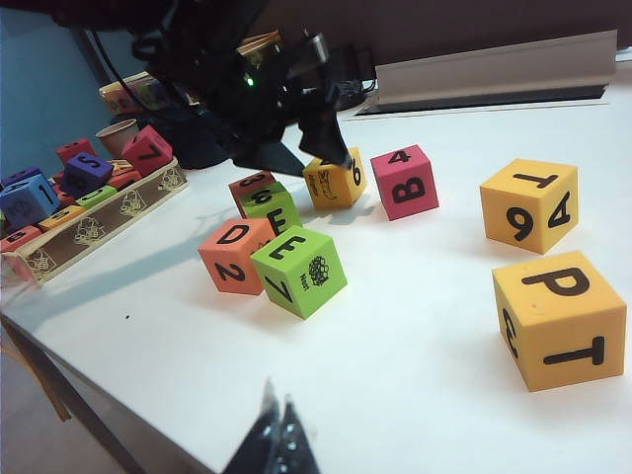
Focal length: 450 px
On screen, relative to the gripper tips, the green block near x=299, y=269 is higher.
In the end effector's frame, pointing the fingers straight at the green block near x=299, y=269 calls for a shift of 1.3 centimetres to the left and 12.0 centimetres down.
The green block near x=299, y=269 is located 24.9 centimetres from the end effector's fingertips.
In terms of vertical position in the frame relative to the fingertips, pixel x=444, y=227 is further up.
